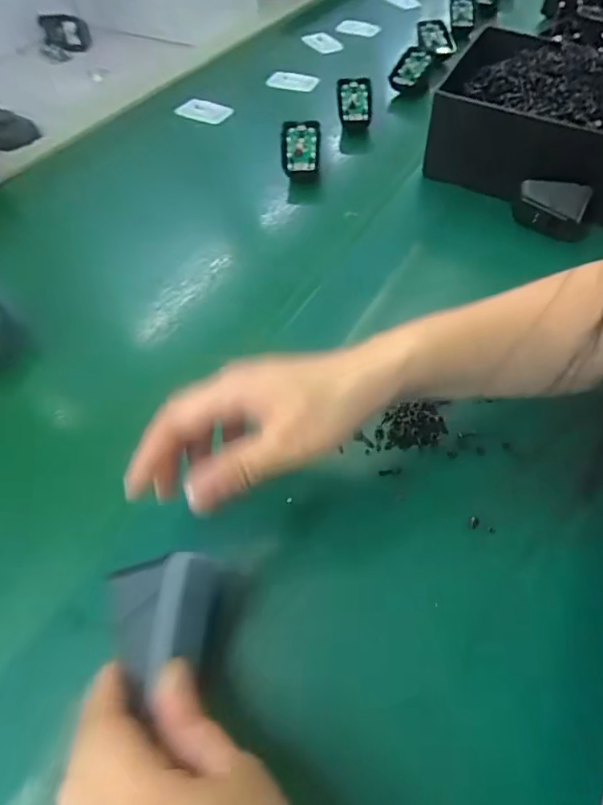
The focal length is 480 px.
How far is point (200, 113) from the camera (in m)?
0.63
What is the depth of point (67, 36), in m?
0.72
